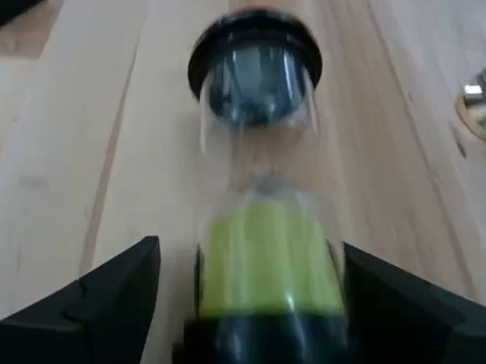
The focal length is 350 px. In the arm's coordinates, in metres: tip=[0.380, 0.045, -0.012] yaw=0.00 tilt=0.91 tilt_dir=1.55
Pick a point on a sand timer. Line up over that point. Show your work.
Sand timer: at (268, 225)
Going straight down, the gripper lands at: (244, 255)
Offset right in the picture ~ 0.003 m
Offset up in the picture ~ -0.002 m
Picture right, in the arm's axes = (cos(yaw), sin(yaw)) = (cos(0.00), sin(0.00)) = (1.000, 0.000)
Picture up, in the arm's axes = (-sin(yaw), cos(yaw)) = (0.000, 1.000)
Move = offset right * picture right + offset up * picture up = 0.003 * (1.000, 0.000) + (-0.002) * (0.000, 1.000) = (0.003, -0.002) m
Goal = tip + move = (0.380, 0.045) + (0.003, -0.002) = (0.383, 0.043) m
Distance to move = sqrt(0.003**2 + (-0.002)**2) = 0.004 m
Lined up to begin with (within 0.02 m)? 0.004 < 0.02, so yes
